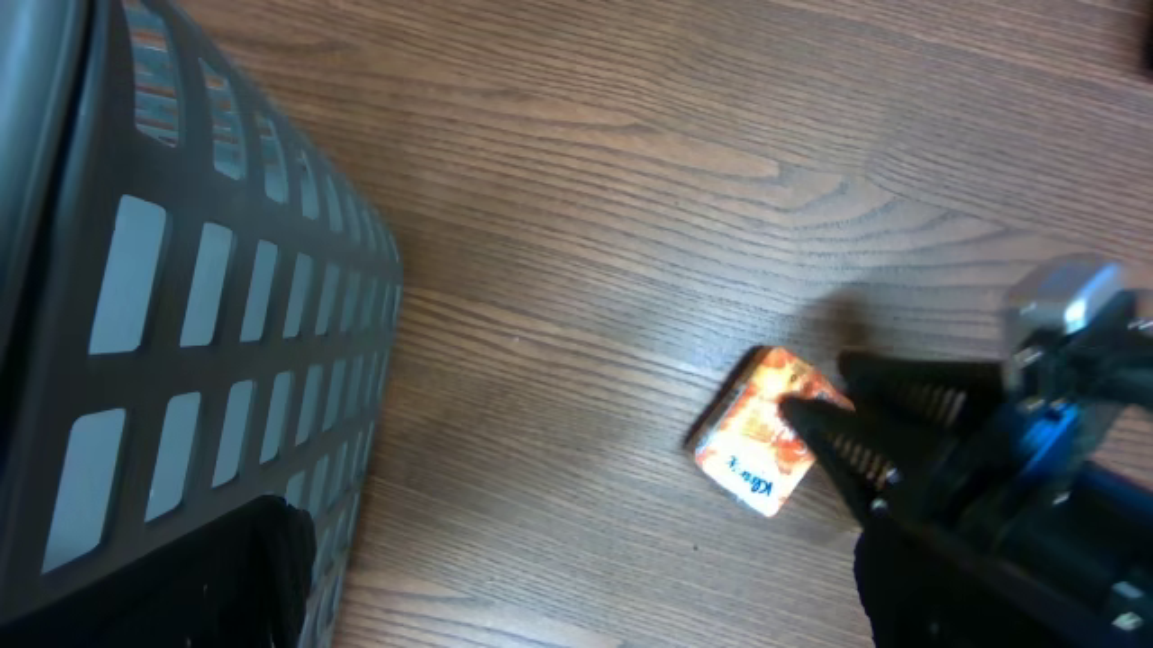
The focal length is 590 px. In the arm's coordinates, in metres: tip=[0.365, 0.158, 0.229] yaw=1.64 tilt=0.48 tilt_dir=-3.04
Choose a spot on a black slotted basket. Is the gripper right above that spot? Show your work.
Black slotted basket: at (202, 260)
Where the gripper would land: (585, 397)
Error right in the picture ≈ -0.076 m
Error up in the picture ≈ 0.047 m
Picture right, in the arm's axes = (cos(yaw), sin(yaw)) = (cos(1.64), sin(1.64)) = (-0.069, 0.998)
Picture up, in the arm's axes = (-sin(yaw), cos(yaw)) = (-0.998, -0.069)
Move = error right × picture right + error up × picture up = -0.076 × (-0.069, 0.998) + 0.047 × (-0.998, -0.069) = (-0.042, -0.079) m
Goal = tip + move = (0.365, 0.158) + (-0.042, -0.079) = (0.323, 0.079) m
Length of the move = √((-0.042)² + (-0.079)²) = 0.089 m
Lined up (within 0.02 m)? 0.089 ≥ 0.02, so no
